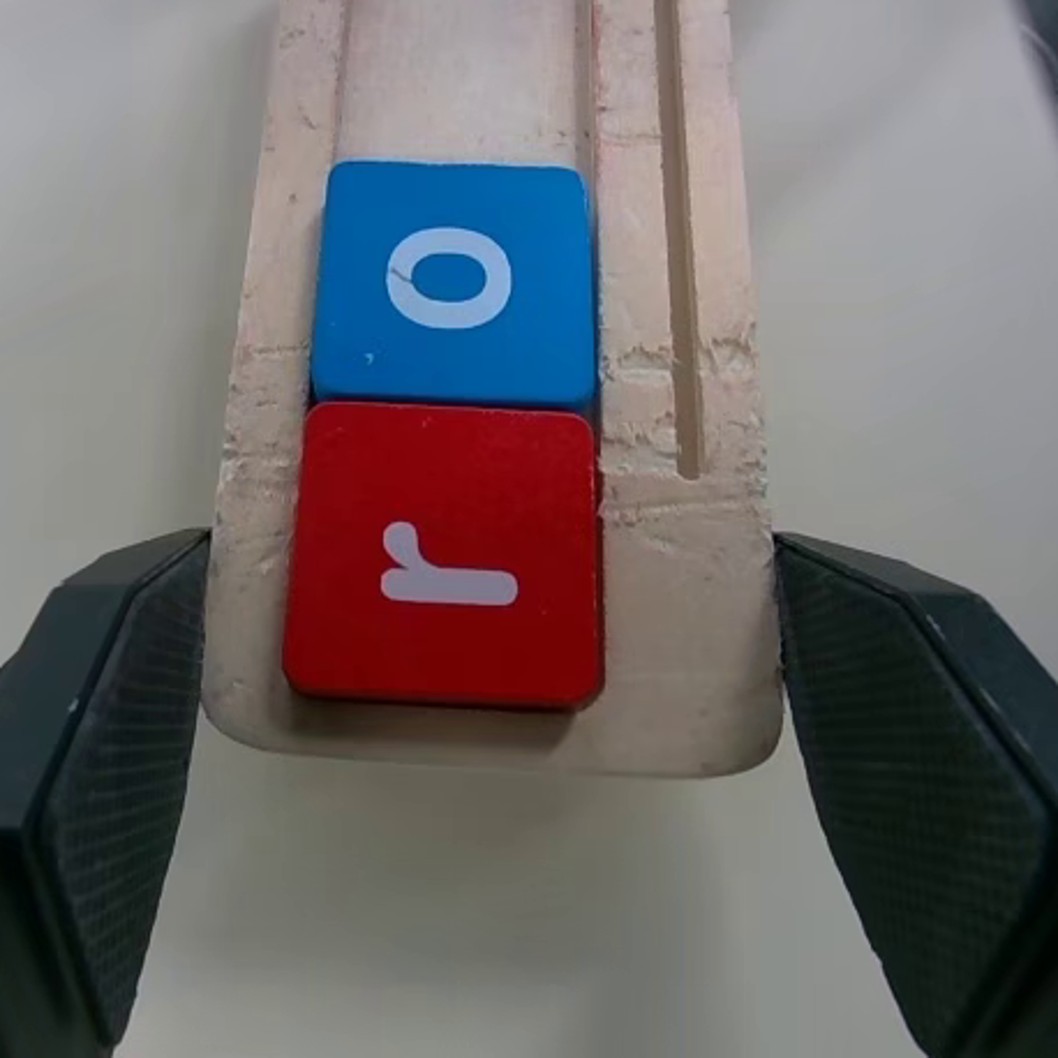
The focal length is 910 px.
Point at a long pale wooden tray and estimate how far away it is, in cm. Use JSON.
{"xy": [583, 58], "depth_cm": 11.8}
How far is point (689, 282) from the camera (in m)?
0.107
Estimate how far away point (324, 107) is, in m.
0.116
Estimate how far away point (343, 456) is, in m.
0.094
